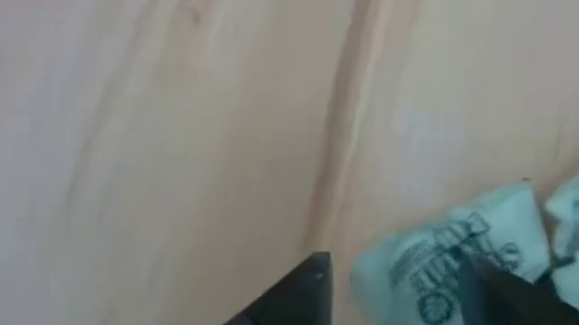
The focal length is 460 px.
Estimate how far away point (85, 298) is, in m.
0.111
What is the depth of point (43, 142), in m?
0.110
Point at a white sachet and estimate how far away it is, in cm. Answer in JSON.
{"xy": [403, 273], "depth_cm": 11.4}
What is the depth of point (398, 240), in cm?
11.7
